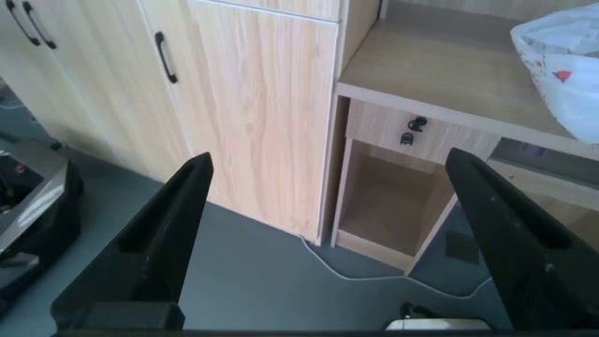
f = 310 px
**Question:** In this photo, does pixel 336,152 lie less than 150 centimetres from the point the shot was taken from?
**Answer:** Yes

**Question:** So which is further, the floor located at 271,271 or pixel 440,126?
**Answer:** floor located at 271,271

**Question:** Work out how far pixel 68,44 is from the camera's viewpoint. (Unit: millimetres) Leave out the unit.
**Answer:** 761

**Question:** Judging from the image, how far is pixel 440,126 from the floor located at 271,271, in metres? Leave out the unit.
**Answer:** 0.665

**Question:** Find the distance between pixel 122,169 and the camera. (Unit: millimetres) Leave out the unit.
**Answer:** 1182

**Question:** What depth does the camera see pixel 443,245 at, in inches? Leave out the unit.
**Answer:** 40.1

